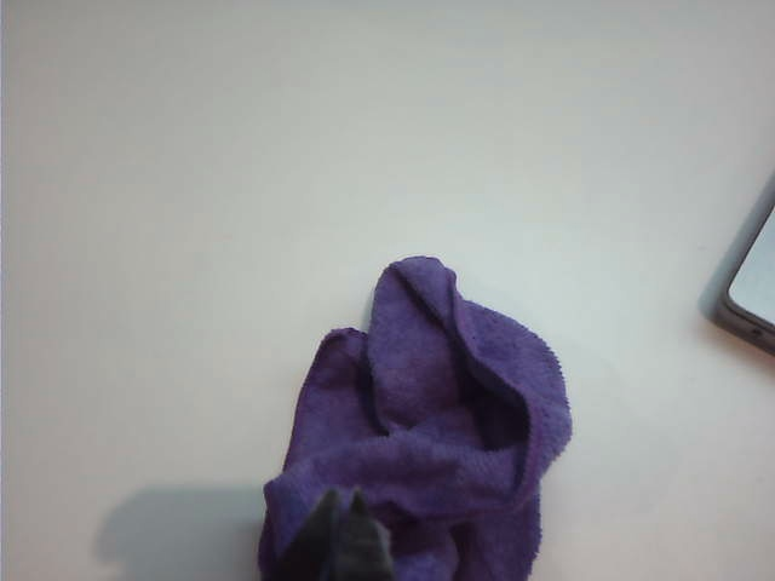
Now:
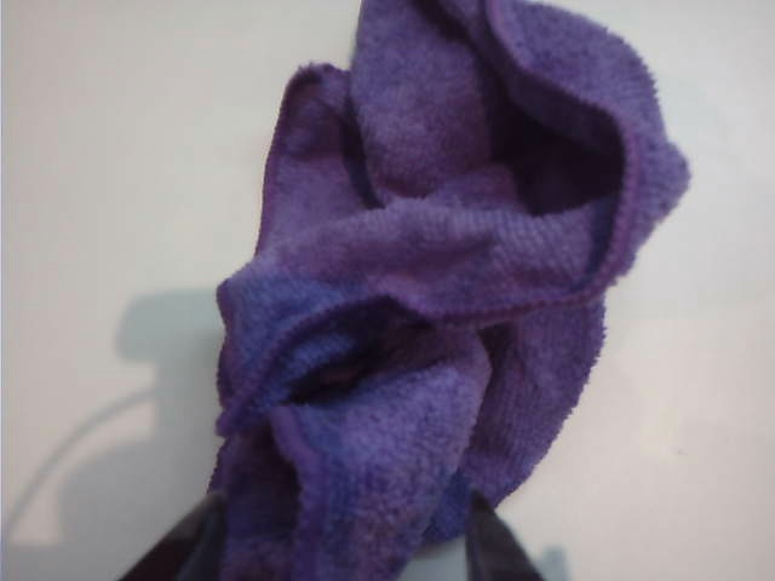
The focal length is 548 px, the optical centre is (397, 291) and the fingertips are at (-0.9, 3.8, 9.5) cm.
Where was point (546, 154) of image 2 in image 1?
[492, 406]
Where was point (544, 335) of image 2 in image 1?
[497, 533]
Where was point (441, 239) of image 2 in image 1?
[425, 461]
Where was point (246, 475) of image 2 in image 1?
out of view
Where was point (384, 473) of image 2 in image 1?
out of view
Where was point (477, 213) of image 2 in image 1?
[448, 446]
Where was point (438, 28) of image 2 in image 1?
[425, 316]
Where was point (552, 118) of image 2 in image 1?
[492, 386]
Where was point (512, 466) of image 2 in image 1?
out of view
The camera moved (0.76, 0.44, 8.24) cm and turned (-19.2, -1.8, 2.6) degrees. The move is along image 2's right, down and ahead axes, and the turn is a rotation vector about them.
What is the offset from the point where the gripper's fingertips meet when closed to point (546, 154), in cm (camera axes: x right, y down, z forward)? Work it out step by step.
Same point in image 1: (492, 406)
Lens distortion: small
Without the rotation = (492, 406) rotated by (19.2, 1.8, -2.6) degrees = (510, 216)
Shift in y = 216 - 154 = 62 px
Pixels from centre = 216 - 291 = -75 px
Depth = (focal length * move down - pixels from centre * move ahead) / shift = (548 * 0.44 - (-75) * 8.24) / 62 = (241.12 - (-618)) / 62 = 859.12 / 62 = 13.9 cm
Right of the camera = (x - centre x) * depth / focal length = (546 - 397) * 13.9 / 548 = 3.8 cm
Down from the camera = (y - centre y) * depth / focal length = (154 - 291) * 13.9 / 548 = -3.5 cm
From the fingertips = (right, down, depth) - fingertips = (3.8, -3.5, 13.9) - (-0.9, 3.8, 9.5) = (4.7, -7.3, 4.4) cm
Between the fingers? no
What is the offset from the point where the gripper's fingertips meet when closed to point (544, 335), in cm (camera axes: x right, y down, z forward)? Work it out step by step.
Same point in image 1: (497, 533)
Lens distortion: small
Without the rotation = (497, 533) rotated by (19.2, 1.8, -2.6) degrees = (512, 332)
Shift in x = 512 - 544 = -32 px
Pixels from centre = 512 - 397 = 115 px
Depth = (focal length * move right - pixels from centre * move ahead) / shift = (548 * 0.76 - 115 * 8.24) / (-32) = (416.48 - 947.6) / (-32) = -531.12 / (-32) = 16.6 cm
Right of the camera = (x - centre x) * depth / focal length = (544 - 397) * 16.6 / 548 = 4.5 cm
Down from the camera = (y - centre y) * depth / focal length = (335 - 291) * 16.6 / 548 = 1.3 cm
From the fingertips = (right, down, depth) - fingertips = (4.5, 1.3, 16.6) - (-0.9, 3.8, 9.5) = (5.4, -2.5, 7.1) cm
Between the fingers? no
